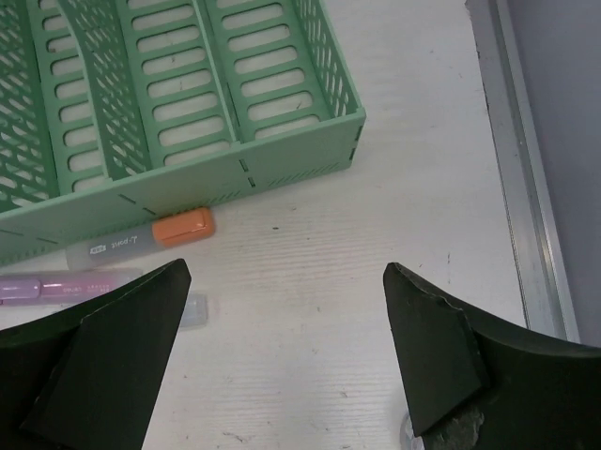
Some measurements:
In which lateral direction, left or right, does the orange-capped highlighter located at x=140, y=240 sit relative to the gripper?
I'm going with left.
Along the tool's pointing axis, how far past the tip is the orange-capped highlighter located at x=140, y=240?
Approximately 9.4 centimeters.
